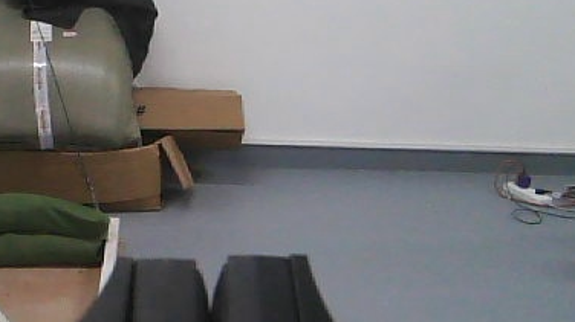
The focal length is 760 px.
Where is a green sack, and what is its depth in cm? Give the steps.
Pixel: (12, 211)
Edges: (28, 233), (29, 195)
Size in pixels = √((29 - 28)² + (233 - 195)²) = 38 px
Real size ≈ 11.1 cm
Depth = focal length × real size / size in pixels = 760 × 11.1 / 38 = 222.0 cm
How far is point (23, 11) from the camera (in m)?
2.762
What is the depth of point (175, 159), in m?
2.740
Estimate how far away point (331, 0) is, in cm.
313.1
